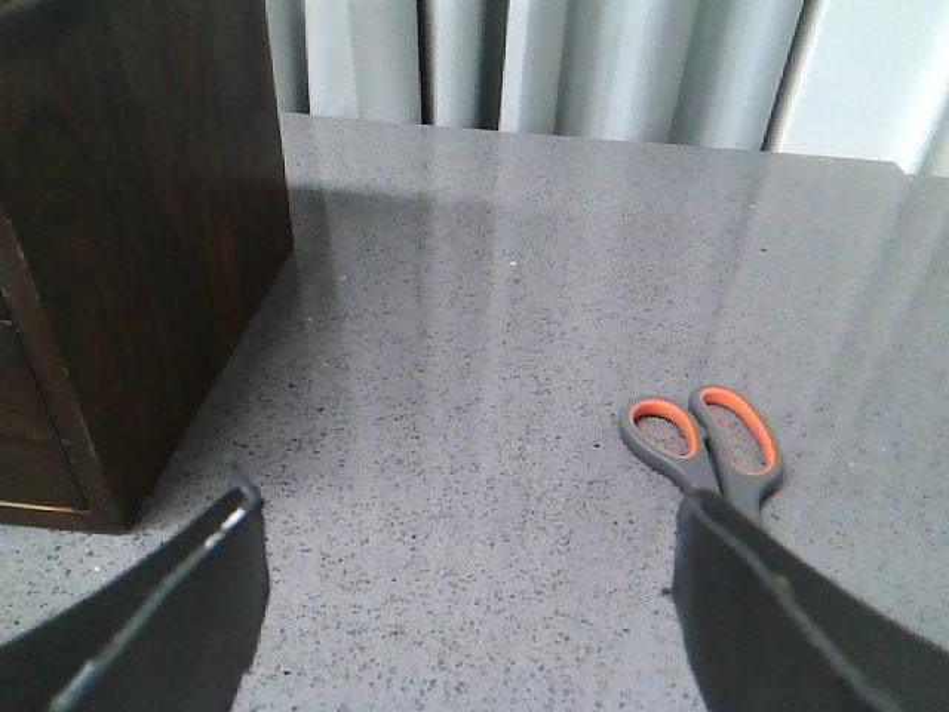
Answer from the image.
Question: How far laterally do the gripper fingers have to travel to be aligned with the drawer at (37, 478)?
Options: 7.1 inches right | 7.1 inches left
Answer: 7.1 inches left

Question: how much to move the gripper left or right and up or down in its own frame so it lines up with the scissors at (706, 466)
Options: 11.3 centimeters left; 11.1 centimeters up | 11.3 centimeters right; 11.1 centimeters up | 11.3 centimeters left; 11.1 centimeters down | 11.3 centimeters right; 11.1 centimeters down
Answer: 11.3 centimeters right; 11.1 centimeters down

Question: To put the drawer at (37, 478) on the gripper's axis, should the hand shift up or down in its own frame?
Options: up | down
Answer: down

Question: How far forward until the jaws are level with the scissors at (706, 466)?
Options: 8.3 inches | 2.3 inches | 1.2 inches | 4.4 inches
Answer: 8.3 inches

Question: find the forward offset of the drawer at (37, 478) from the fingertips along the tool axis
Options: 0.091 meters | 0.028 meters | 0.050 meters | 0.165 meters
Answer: 0.165 meters

